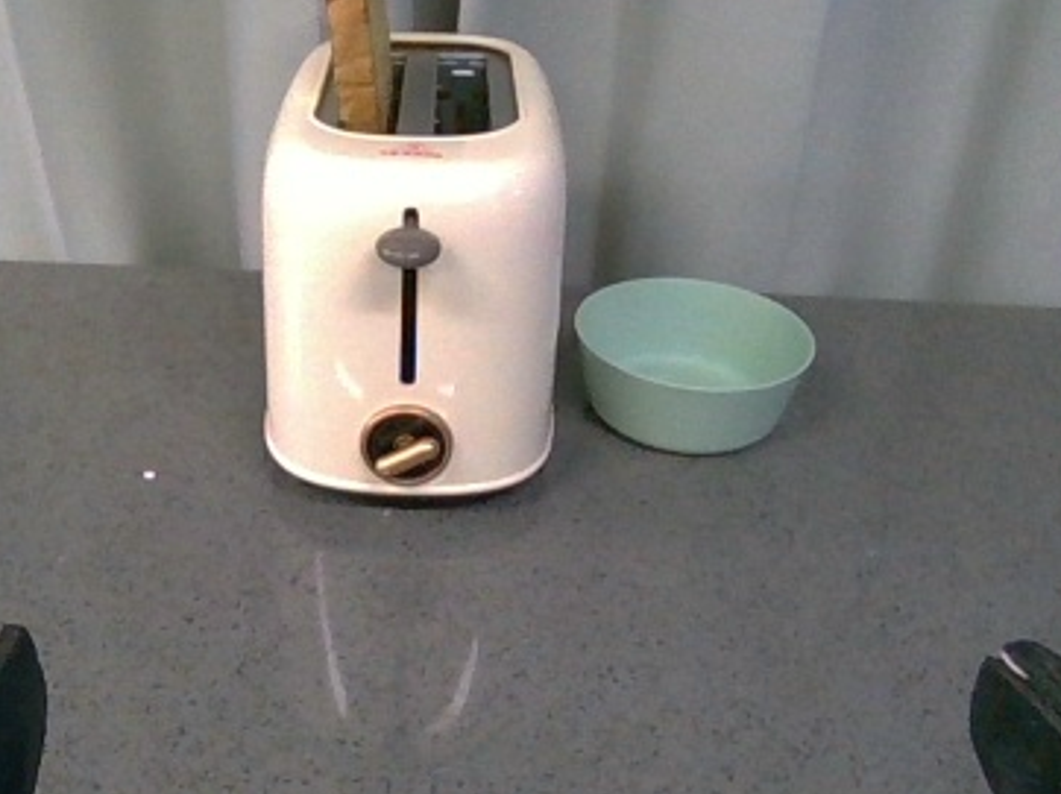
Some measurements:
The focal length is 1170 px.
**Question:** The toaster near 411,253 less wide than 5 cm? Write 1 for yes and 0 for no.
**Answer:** 0

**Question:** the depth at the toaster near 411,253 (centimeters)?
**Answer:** ~43.5 cm

